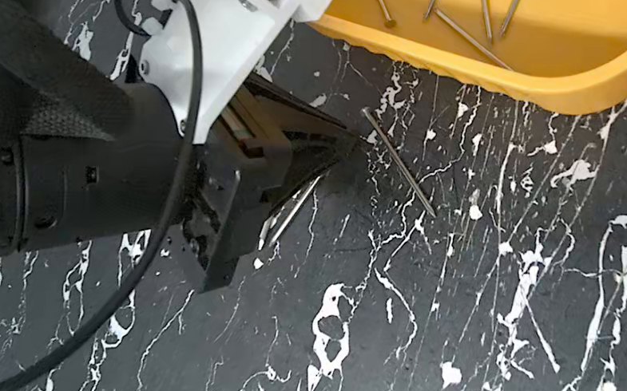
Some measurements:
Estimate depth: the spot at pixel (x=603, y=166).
9.1 in
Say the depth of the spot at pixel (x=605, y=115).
9.2 in
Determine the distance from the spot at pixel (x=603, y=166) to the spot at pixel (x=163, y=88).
7.8 in
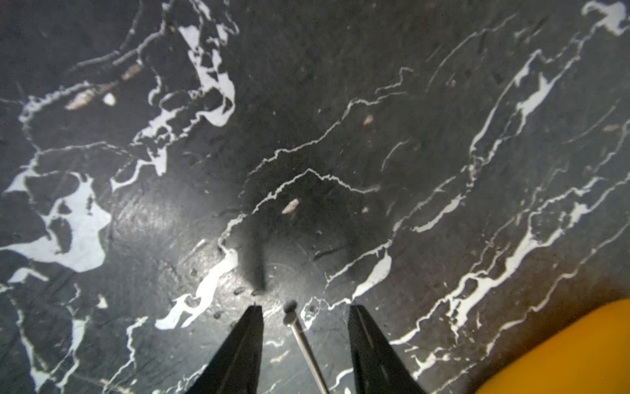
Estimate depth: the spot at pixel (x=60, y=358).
3.9 in
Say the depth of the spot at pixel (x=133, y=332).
4.0 in
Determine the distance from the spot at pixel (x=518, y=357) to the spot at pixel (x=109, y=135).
9.3 in
